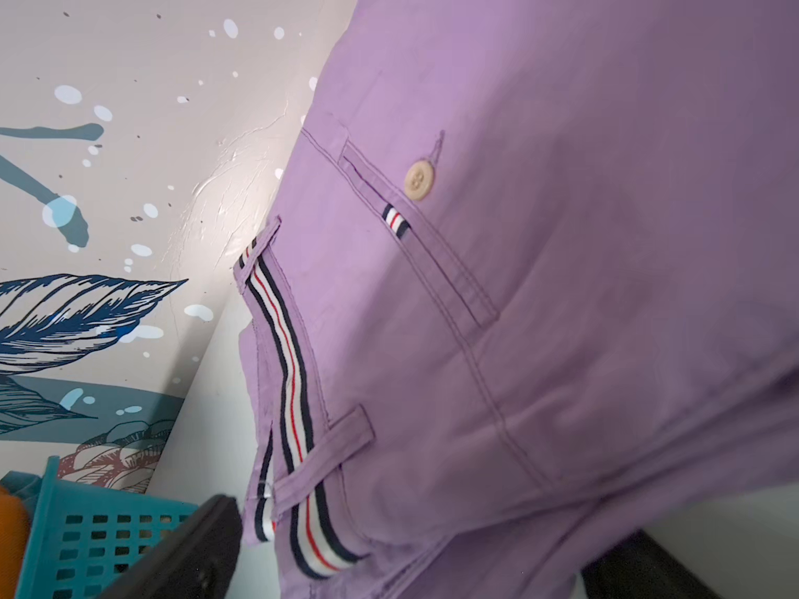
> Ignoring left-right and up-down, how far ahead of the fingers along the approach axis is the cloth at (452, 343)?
3.2 cm.
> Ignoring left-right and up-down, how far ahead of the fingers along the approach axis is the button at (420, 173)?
8.8 cm.
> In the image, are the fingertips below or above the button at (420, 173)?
Below.
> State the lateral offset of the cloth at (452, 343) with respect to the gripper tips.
1.5 cm to the right.
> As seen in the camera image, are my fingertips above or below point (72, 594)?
Above.
